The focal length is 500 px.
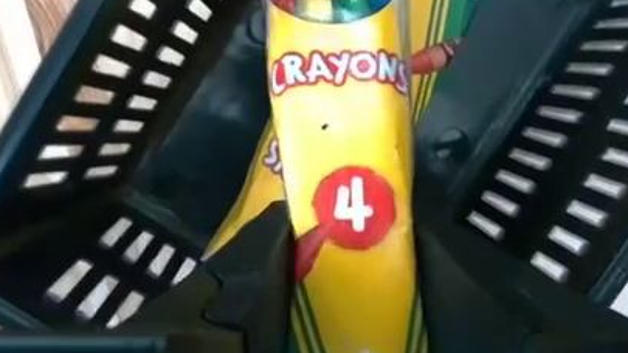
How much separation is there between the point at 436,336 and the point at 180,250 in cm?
7.7

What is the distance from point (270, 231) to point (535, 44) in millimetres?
102

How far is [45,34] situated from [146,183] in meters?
0.051

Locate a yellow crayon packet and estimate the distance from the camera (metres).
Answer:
[345,157], 0.095 metres

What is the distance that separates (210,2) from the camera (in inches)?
4.84

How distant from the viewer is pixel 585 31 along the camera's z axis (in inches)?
5.64

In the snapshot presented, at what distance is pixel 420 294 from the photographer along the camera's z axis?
0.310 feet

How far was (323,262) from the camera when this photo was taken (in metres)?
0.092

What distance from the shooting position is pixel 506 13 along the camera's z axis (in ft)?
0.471

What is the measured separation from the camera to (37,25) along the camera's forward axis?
13.7 centimetres

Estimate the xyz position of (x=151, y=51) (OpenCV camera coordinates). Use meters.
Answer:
(-0.037, -0.029, 0.112)

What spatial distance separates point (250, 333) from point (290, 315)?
0.105 ft

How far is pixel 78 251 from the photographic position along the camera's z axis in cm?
11.4

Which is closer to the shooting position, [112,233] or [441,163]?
[112,233]

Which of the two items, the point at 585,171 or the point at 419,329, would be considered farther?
the point at 585,171

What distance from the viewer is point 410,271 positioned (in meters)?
0.094

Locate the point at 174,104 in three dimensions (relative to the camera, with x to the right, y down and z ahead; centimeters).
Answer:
(-3.9, -2.0, 13.8)

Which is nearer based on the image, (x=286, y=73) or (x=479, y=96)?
(x=286, y=73)
